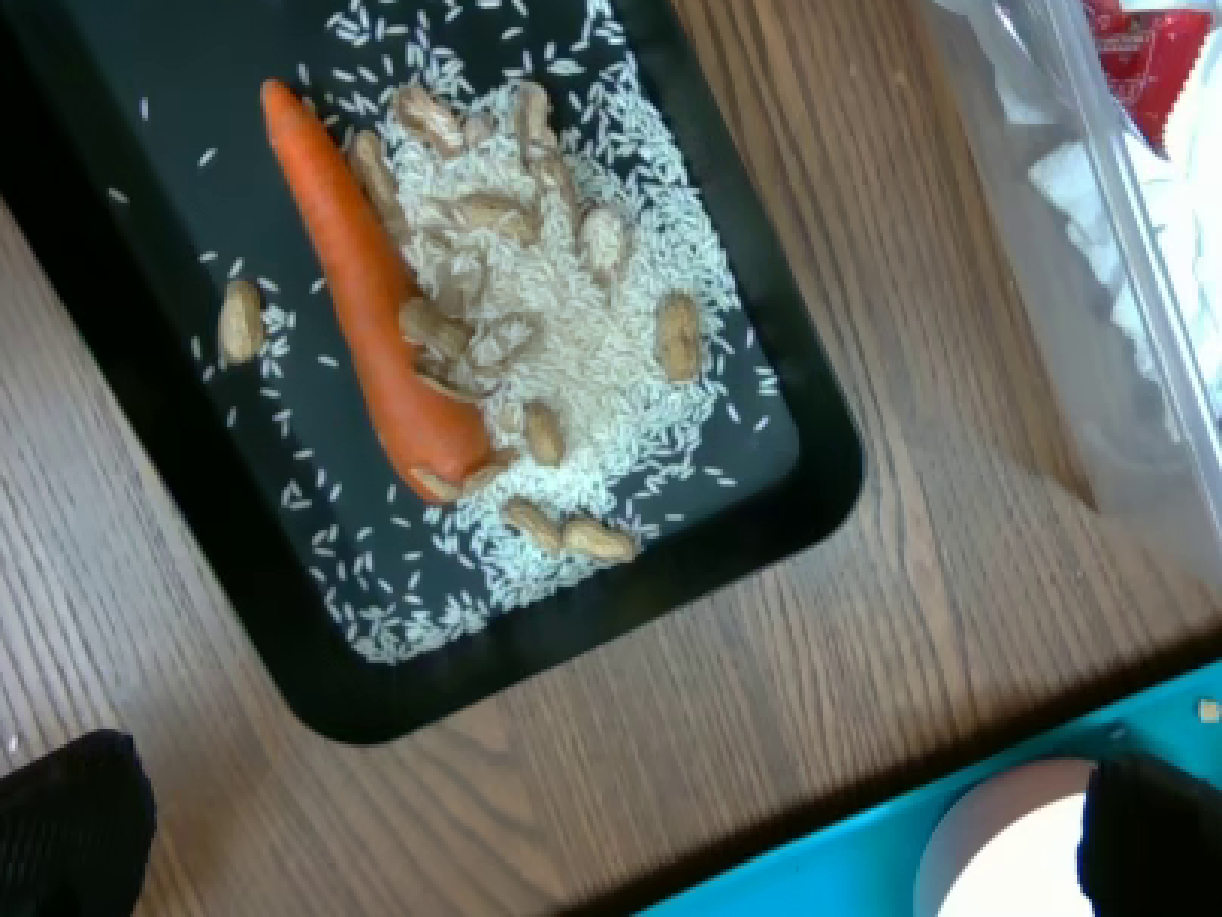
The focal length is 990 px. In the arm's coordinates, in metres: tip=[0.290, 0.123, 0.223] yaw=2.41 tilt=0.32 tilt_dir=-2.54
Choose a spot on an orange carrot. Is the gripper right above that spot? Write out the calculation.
Orange carrot: pixel (431, 434)
Spot straight below the gripper: (565, 446)
Error right in the picture ≈ -0.041 m
Error up in the picture ≈ 0.005 m
Picture right, in the arm's axes = (cos(yaw), sin(yaw)) = (cos(2.41), sin(2.41)) = (-0.744, 0.668)
Picture up, in the arm's axes = (-sin(yaw), cos(yaw)) = (-0.668, -0.744)
Move = error right × picture right + error up × picture up = -0.041 × (-0.744, 0.668) + 0.005 × (-0.668, -0.744) = (0.027, -0.031) m
Target = tip + move = (0.290, 0.123) + (0.027, -0.031) = (0.317, 0.092) m
Length of the move = √(0.027² + (-0.031)²) = 0.041 m
Lined up (within 0.02 m)? 0.041 ≥ 0.02, so no
